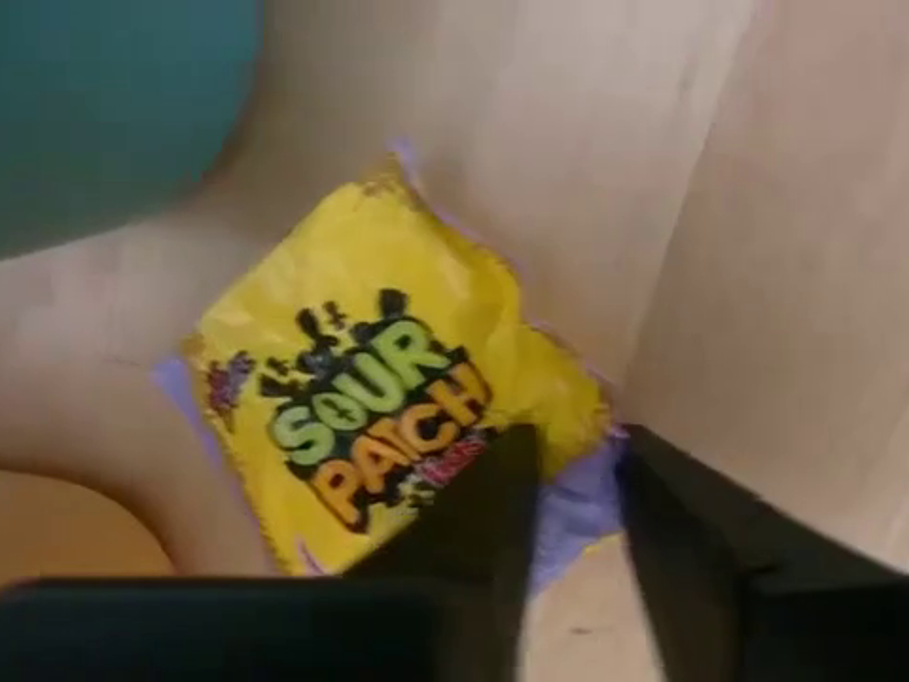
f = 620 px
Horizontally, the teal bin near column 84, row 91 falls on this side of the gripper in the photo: left
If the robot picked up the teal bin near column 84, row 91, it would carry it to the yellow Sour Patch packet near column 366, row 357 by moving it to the right in the frame.
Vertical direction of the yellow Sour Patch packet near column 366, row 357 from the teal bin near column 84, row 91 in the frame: down
